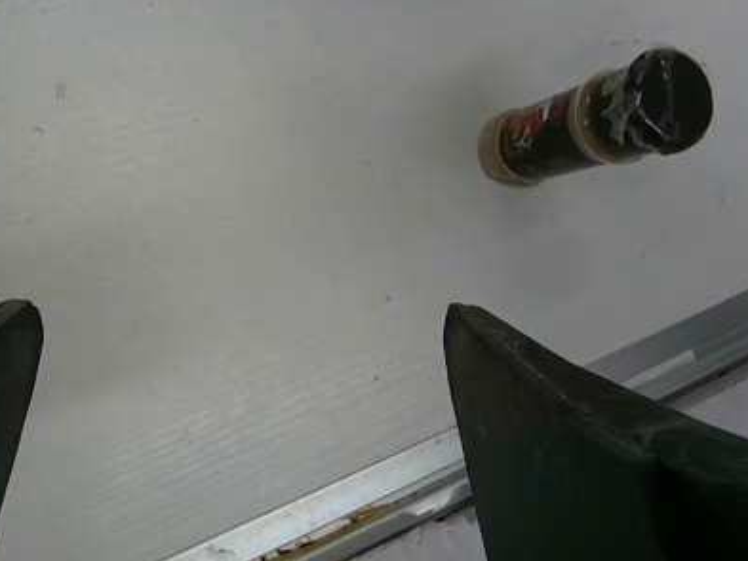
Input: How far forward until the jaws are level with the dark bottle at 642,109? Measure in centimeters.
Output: 13.2
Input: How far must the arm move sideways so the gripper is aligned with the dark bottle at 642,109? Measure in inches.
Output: 5.7 right
